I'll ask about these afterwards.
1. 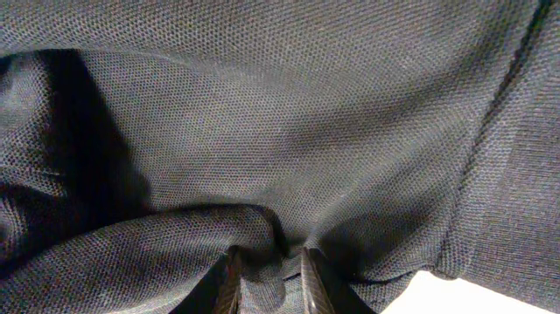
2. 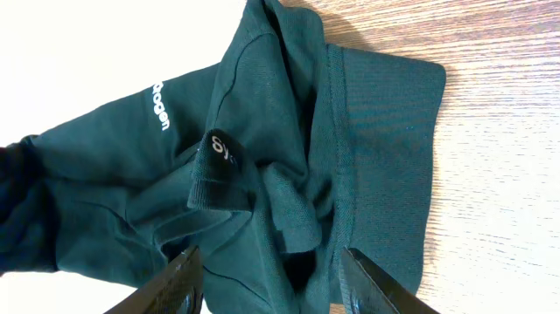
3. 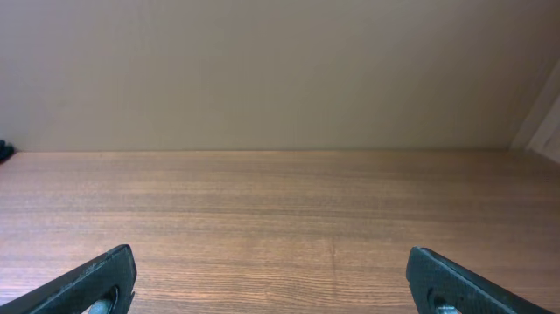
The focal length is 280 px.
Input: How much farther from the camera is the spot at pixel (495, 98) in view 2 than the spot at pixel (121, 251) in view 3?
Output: 7.5 cm
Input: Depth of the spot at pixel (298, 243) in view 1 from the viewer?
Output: about 10.9 cm
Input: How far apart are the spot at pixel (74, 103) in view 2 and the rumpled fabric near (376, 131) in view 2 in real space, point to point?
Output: about 32.0 cm
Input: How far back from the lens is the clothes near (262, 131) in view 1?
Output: about 9.4 cm
